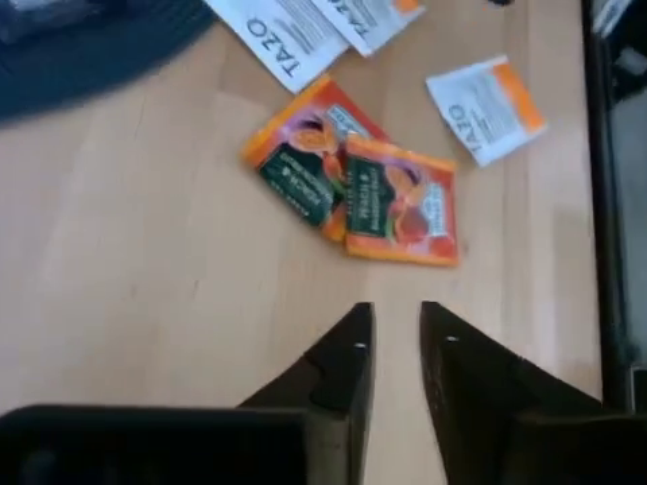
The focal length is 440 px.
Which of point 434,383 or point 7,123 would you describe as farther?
point 7,123

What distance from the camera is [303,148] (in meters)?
0.225

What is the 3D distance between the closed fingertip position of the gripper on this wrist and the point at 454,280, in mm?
154

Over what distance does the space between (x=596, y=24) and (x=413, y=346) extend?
1.150ft

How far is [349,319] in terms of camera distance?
0.302 feet

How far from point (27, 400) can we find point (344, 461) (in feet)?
0.502

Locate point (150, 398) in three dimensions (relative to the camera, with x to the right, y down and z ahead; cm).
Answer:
(-6.9, 6.2, 17.6)

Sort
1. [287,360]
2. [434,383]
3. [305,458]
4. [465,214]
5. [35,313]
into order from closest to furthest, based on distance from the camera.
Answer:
1. [305,458]
2. [434,383]
3. [35,313]
4. [287,360]
5. [465,214]

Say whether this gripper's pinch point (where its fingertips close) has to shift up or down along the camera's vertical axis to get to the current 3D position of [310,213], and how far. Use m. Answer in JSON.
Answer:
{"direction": "up", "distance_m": 0.034}

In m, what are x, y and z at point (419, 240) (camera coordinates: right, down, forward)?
(0.054, -0.001, 0.240)

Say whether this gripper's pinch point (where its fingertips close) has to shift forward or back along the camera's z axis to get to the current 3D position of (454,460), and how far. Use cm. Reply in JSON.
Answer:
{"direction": "back", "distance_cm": 3.2}

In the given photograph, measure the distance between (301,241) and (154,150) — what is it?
0.079 m

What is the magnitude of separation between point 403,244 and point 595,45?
0.297 metres

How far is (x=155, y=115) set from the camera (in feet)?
0.667

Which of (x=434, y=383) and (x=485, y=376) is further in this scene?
(x=434, y=383)

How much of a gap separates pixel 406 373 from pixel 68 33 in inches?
8.78

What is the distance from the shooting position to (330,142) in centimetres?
23.2

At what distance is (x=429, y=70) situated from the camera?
0.281 meters

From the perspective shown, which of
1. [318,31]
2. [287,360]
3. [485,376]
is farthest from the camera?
[318,31]

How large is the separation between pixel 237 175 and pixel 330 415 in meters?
0.172

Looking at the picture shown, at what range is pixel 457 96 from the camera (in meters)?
0.283

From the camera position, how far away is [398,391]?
0.718 feet

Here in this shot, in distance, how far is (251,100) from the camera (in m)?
0.225

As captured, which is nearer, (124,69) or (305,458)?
(305,458)

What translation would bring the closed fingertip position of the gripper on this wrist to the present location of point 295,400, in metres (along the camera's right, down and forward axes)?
(-0.020, 0.001, -0.049)

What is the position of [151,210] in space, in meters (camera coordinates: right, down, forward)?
(-0.074, -0.014, 0.193)

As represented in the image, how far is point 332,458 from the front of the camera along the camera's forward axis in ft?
0.154
